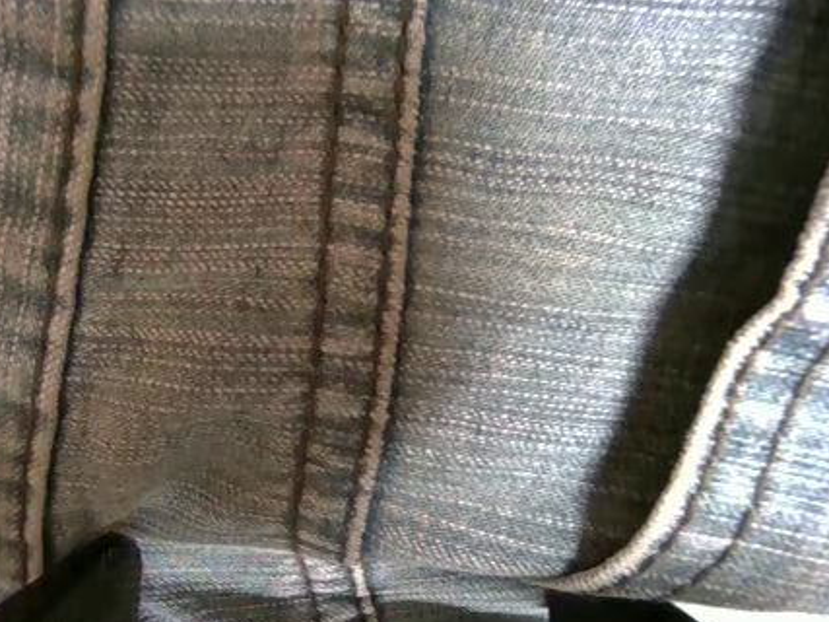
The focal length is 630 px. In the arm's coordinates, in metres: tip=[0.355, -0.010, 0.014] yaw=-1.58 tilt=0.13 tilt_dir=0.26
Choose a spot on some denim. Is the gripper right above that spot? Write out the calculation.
Denim: pixel (422, 300)
Where the gripper would land: (344, 571)
Offset right in the image ≈ 0.010 m
Offset up in the image ≈ 0.042 m
Image right, in the arm's axes = (cos(yaw), sin(yaw)) = (cos(-1.58), sin(-1.58)) = (-0.009, -1.000)
Image up, in the arm's axes = (-sin(yaw), cos(yaw)) = (1.000, -0.009)
Move = offset right × image right + offset up × image up = 0.010 × (-0.009, -1.000) + 0.042 × (1.000, -0.009) = (0.042, -0.010) m
New position = tip + move = (0.355, -0.010) + (0.042, -0.010) = (0.397, -0.020) m
Length of the move = √(0.042² + (-0.010)²) = 0.043 m
Lined up (within 0.02 m)? 0.043 ≥ 0.02, so no
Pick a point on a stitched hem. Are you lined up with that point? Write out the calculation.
Stitched hem: pixel (90, 47)
Where the gripper would land: (344, 571)
Offset right in the image ≈ -0.032 m
Offset up in the image ≈ 0.072 m
Image right, in the arm's axes = (cos(yaw), sin(yaw)) = (cos(-1.58), sin(-1.58)) = (-0.009, -1.000)
Image up, in the arm's axes = (-sin(yaw), cos(yaw)) = (1.000, -0.009)
Move = offset right × image right + offset up × image up = -0.032 × (-0.009, -1.000) + 0.072 × (1.000, -0.009) = (0.072, 0.031) m
New position = tip + move = (0.355, -0.010) + (0.072, 0.031) = (0.427, 0.021) m
Length of the move = √(0.072² + 0.031²) = 0.078 m
Lined up (within 0.02 m)? 0.078 ≥ 0.02, so no
